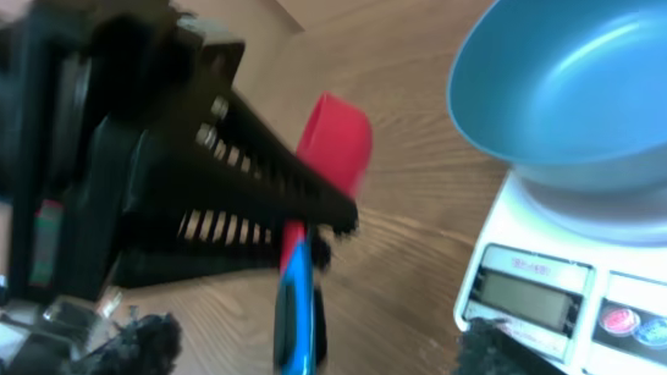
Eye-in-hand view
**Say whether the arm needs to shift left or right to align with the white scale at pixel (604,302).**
The white scale at pixel (604,302)? right.

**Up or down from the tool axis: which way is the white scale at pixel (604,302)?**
Shift down.

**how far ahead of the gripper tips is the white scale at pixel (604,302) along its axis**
3.6 in from the fingertips.

